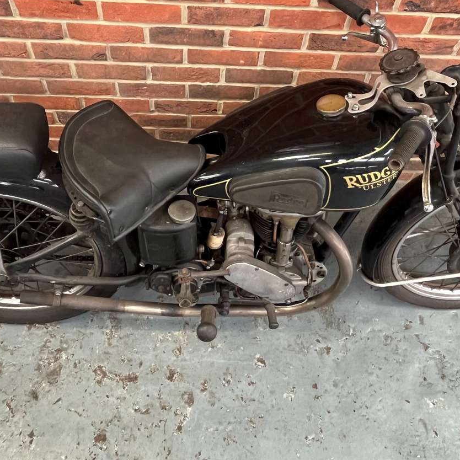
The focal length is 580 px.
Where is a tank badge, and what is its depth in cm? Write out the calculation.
Position in the image: (370, 178)
Endpoints: (346, 182), (397, 175)
Apparent size = sqrt((397 - 346)**2 + (182 - 175)**2) = 51 px
Actual size ~ 11.8 cm
Distance from the camera = focal length * actual size / apparent size = 580 * 11.8 / 51 = 134.2 cm
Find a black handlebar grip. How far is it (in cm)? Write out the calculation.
Position in the image: (408, 144)
Endpoints: (391, 170), (422, 121)
Apparent size = sqrt((422 - 391)**2 + (170 - 121)**2) = 58 px
Actual size ~ 12.2 cm
Distance from the camera = focal length * actual size / apparent size = 580 * 12.2 / 58 = 122.0 cm
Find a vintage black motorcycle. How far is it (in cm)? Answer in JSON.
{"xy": [229, 203], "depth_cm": 142.5}
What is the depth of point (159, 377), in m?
1.661
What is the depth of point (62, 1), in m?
1.498
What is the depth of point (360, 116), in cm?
131.3
